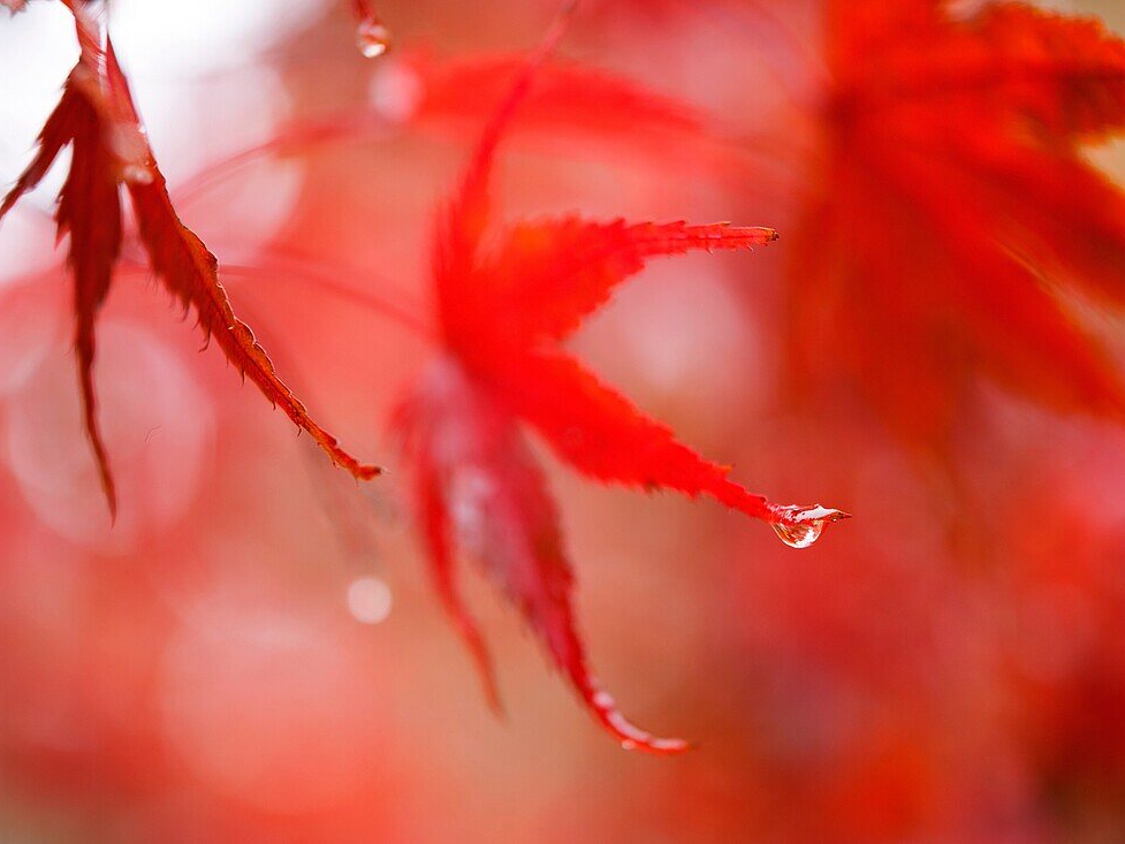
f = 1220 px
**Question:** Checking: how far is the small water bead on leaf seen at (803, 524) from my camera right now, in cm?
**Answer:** 8.0

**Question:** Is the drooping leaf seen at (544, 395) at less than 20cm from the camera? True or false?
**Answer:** True.

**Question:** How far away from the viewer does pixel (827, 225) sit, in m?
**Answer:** 0.136

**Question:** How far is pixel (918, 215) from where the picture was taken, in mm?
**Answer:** 124

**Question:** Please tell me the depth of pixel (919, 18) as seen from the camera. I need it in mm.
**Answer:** 115

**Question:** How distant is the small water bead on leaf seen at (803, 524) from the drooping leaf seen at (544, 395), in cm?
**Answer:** 2.9

